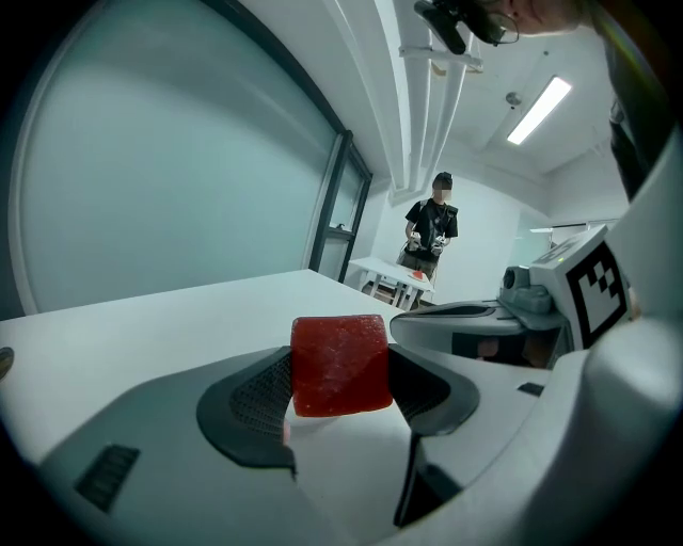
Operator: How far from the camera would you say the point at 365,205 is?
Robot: 205.0 cm
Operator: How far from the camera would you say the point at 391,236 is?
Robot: 294.3 cm
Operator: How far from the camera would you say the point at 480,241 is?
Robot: 235.3 cm
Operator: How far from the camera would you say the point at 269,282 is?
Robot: 41.8 cm
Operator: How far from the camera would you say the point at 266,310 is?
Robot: 30.0 cm
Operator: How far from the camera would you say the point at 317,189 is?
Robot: 119.3 cm
